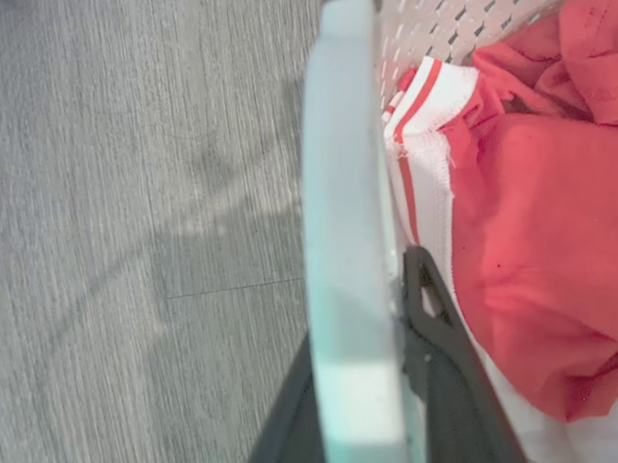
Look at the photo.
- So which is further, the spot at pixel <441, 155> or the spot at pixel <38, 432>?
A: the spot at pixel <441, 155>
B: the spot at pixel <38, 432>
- B: the spot at pixel <38, 432>
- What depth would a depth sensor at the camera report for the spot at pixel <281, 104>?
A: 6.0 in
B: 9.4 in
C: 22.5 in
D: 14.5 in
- B: 9.4 in
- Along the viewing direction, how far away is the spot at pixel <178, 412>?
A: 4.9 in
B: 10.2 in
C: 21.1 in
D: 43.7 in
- B: 10.2 in
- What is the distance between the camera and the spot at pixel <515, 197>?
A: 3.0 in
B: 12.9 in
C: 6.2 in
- C: 6.2 in
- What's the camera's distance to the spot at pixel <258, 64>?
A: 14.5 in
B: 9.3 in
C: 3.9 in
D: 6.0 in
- B: 9.3 in
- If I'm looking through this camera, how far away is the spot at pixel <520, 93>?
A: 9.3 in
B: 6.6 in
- B: 6.6 in
